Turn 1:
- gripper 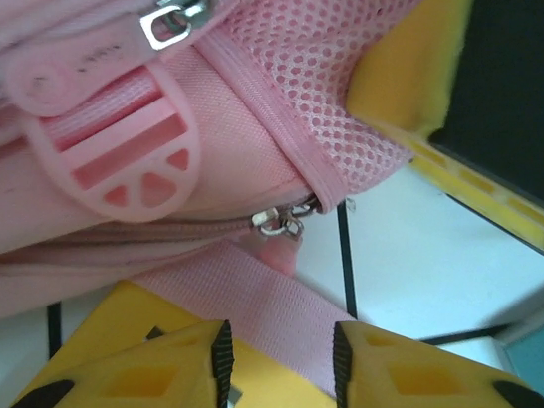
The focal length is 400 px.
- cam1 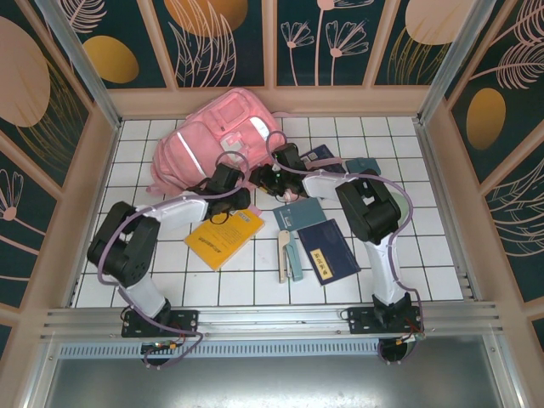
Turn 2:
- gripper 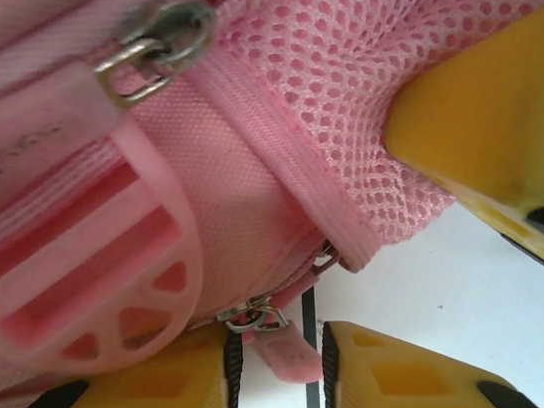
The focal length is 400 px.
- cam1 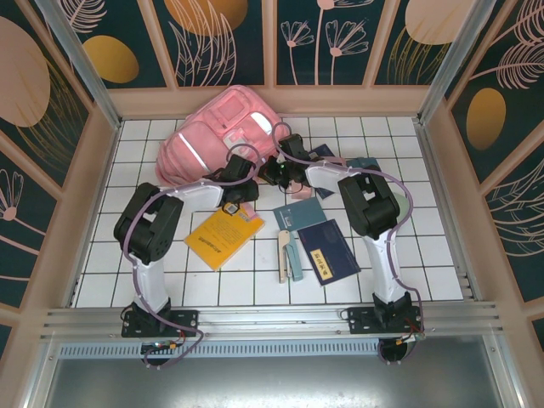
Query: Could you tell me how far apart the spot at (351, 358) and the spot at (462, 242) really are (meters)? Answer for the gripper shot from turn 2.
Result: 0.076 metres
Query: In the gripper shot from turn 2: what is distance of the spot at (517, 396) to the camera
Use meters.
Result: 0.061 metres
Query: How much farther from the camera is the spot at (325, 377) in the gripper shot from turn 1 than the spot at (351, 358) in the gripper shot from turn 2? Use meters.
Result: 0.064 metres
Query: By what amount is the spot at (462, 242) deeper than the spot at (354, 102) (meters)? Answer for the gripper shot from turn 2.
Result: 0.054 metres
